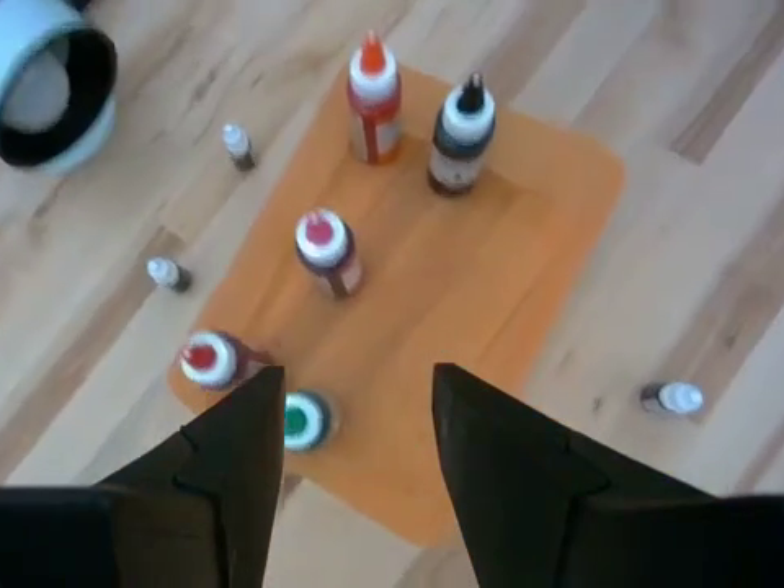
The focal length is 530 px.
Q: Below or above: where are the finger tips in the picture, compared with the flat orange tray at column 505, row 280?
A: In the picture, the finger tips are below the flat orange tray at column 505, row 280.
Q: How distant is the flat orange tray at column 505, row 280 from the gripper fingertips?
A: Distance is 290 millimeters.
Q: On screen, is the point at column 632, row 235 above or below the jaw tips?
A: In the picture, the point at column 632, row 235 is above the jaw tips.
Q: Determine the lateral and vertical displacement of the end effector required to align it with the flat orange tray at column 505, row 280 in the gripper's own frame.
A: It's 123 millimeters to the right and 58 millimeters down in the gripper's frame.
